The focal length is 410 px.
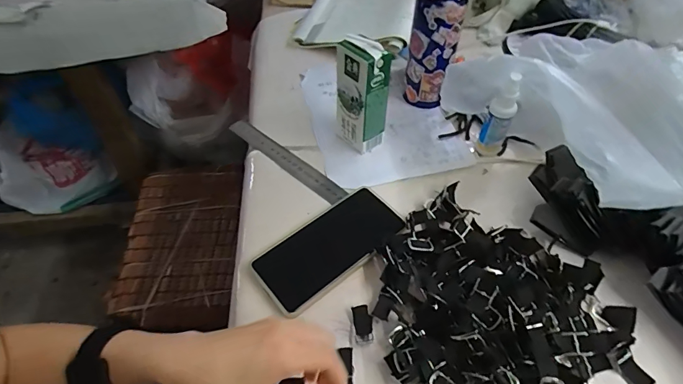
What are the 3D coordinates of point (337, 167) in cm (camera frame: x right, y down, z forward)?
(-0.5, -3.1, 51.6)

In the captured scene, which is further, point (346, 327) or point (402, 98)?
point (402, 98)

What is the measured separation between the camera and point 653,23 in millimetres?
675

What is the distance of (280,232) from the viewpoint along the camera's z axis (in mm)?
450

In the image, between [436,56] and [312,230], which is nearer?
[312,230]

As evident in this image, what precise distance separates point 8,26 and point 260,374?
2.783 feet

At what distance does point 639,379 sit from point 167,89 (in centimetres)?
112.0

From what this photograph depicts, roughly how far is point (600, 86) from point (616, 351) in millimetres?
260

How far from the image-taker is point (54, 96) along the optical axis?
116.3 centimetres

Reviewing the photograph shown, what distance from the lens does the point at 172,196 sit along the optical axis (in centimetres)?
78.2

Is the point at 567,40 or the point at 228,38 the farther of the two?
the point at 228,38

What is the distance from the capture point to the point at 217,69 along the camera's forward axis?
1.067 m

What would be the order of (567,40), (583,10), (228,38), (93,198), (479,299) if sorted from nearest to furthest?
(479,299) → (567,40) → (583,10) → (228,38) → (93,198)

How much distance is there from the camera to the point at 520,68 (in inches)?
17.36

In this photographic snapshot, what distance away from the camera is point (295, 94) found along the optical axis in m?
0.618

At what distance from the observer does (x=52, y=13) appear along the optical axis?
2.453 ft

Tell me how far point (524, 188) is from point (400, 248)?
0.705 ft

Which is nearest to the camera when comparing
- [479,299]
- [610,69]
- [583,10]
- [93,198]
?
[479,299]

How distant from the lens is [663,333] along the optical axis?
385 millimetres

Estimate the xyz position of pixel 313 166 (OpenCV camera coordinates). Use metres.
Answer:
(-0.035, -0.032, 0.514)

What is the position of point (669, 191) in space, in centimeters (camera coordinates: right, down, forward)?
(26.9, 0.0, 33.6)

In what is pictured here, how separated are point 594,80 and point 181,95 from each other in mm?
963

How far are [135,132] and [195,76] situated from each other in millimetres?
240
